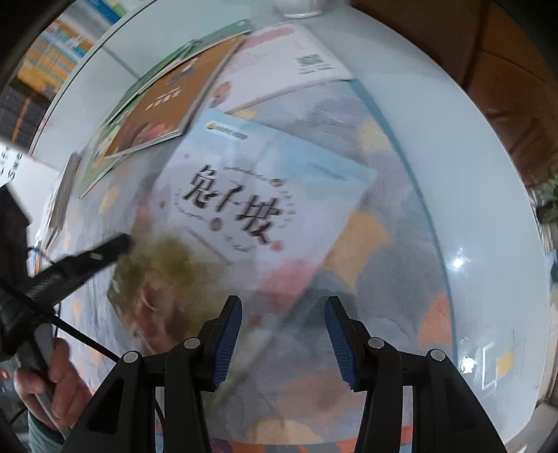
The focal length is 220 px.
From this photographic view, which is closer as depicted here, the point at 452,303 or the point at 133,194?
the point at 452,303

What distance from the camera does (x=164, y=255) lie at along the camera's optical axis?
0.156 m

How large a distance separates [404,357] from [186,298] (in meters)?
0.141

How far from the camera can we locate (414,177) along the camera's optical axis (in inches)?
4.47

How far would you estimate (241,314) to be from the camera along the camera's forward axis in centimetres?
11.4

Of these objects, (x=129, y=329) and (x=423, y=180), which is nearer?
(x=423, y=180)

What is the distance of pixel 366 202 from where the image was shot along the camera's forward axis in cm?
11.9

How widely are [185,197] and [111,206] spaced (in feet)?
0.446

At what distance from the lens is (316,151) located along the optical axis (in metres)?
0.131

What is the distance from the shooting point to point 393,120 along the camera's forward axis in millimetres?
121

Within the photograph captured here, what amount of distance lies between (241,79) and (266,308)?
0.665 ft

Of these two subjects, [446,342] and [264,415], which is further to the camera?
[264,415]

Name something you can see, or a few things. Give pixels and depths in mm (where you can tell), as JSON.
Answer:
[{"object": "green book", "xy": [97, 167]}, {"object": "round white table", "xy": [488, 209]}, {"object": "patterned cloth", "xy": [376, 271], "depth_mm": 112}, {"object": "pink-white book", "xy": [279, 69], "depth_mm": 149}, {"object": "orange book", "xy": [164, 105], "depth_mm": 186}]

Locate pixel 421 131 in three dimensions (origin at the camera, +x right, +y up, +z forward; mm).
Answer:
(104, 83, 116)

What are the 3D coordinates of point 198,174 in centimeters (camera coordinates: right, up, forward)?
(-6.4, 5.6, 15.7)

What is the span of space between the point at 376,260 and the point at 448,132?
0.405ft

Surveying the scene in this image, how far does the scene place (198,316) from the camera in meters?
0.137

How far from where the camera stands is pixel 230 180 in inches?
5.76
